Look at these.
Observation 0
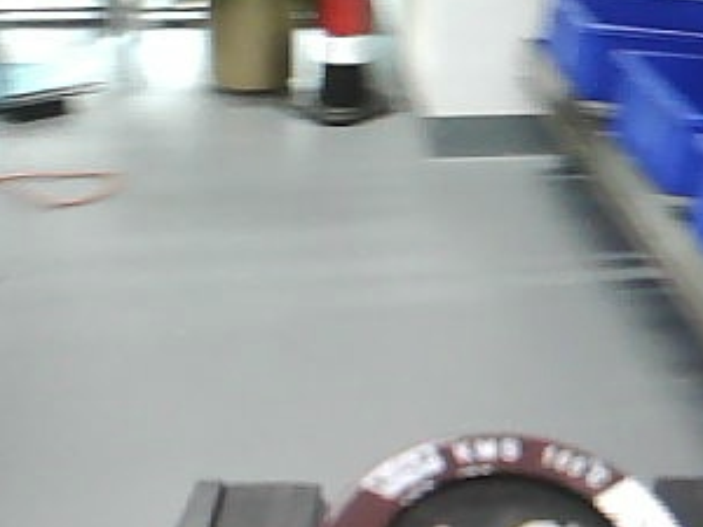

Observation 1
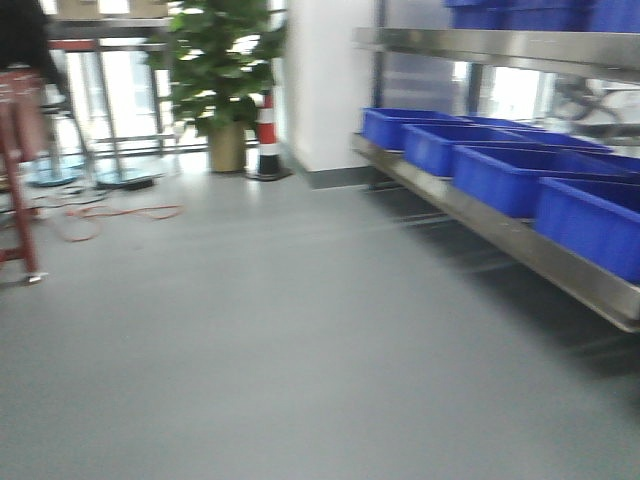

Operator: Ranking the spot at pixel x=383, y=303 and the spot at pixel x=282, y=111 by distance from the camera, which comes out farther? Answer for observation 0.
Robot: The spot at pixel x=282, y=111.
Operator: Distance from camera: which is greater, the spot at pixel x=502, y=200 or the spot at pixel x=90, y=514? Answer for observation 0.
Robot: The spot at pixel x=502, y=200.
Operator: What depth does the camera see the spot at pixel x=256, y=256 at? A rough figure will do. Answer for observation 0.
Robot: 2.4 metres.
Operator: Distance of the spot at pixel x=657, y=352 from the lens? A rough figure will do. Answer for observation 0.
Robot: 2.0 metres.
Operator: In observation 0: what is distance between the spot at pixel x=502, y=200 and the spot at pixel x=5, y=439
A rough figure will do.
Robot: 1.2 metres.
